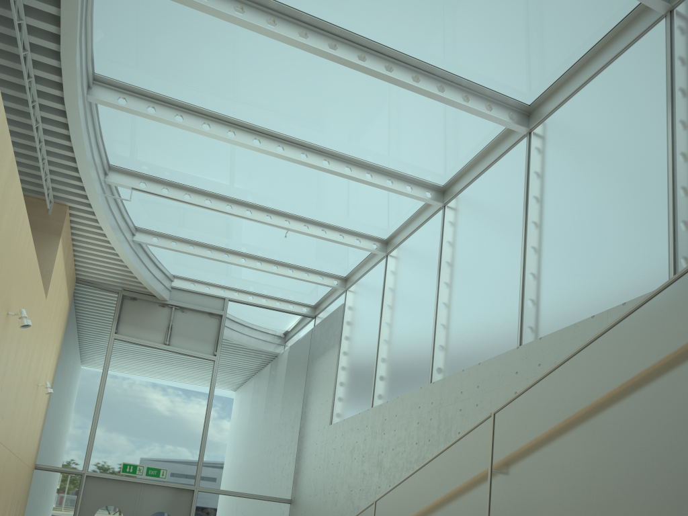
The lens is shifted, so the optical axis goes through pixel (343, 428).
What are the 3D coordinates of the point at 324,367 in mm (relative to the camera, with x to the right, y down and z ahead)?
(-376, -1211, 11209)

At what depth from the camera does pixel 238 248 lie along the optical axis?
10.0 meters

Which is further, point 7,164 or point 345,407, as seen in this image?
point 345,407

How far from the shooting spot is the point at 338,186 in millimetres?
7924

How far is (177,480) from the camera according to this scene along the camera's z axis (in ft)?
35.6

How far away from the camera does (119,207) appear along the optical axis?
8.65 meters

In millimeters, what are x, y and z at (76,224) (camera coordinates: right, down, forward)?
(-3977, -3050, 8500)

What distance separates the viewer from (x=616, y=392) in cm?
256

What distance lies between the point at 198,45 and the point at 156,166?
2352 mm

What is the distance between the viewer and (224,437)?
11.3 meters

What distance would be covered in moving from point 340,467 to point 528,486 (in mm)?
6649

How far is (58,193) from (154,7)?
3.26m

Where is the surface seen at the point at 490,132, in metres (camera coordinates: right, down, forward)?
(1.70, -3.46, 6.65)

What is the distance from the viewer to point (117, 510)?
10.4 metres

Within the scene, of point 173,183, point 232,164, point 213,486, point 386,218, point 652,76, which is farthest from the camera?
point 213,486

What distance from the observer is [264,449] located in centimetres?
1161

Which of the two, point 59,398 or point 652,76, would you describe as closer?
point 652,76

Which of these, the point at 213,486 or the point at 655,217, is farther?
the point at 213,486

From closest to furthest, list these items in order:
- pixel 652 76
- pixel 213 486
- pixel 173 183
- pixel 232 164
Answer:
pixel 652 76
pixel 232 164
pixel 173 183
pixel 213 486

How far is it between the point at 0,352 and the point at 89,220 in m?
3.72

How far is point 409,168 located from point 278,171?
175cm

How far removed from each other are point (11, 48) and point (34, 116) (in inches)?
31.6

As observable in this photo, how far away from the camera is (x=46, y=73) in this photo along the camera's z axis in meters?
5.48
